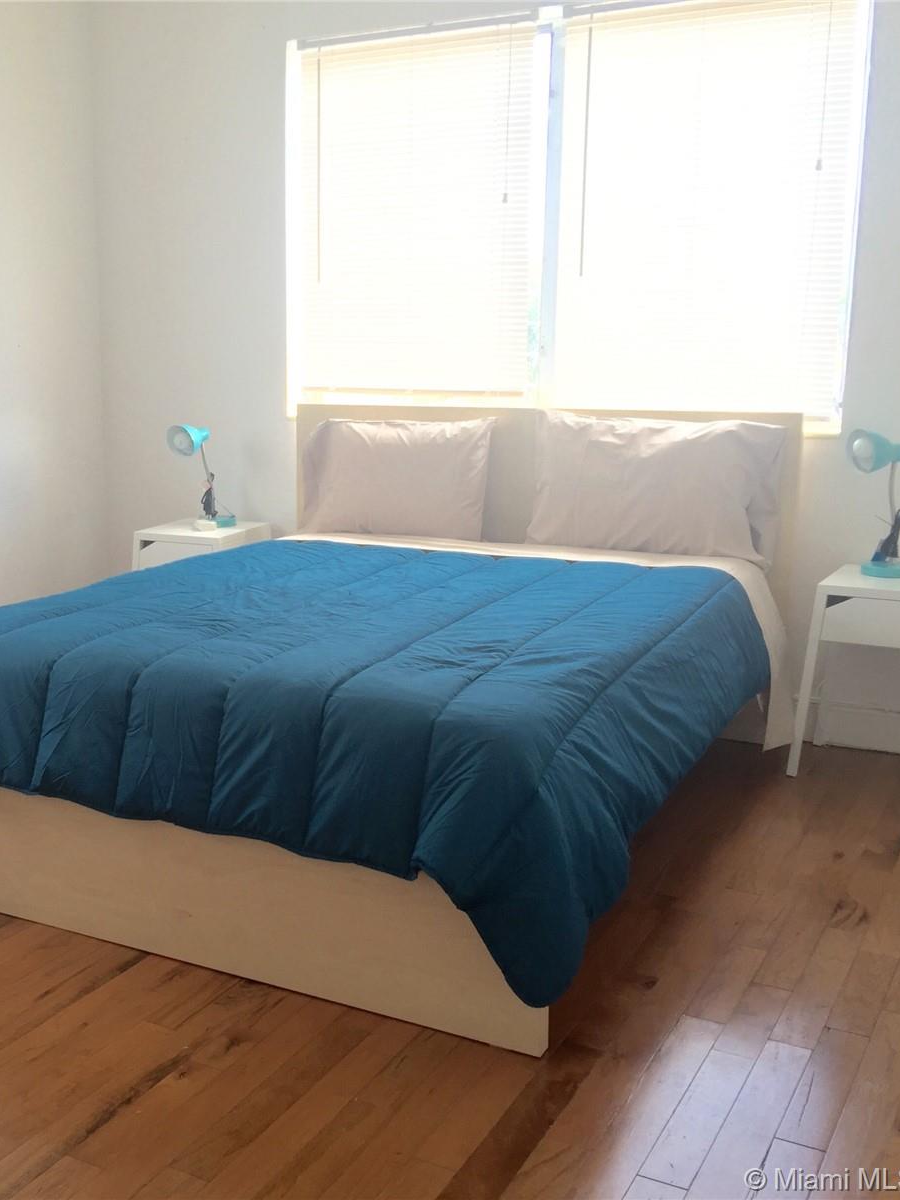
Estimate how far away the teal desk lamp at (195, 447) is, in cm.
495.7
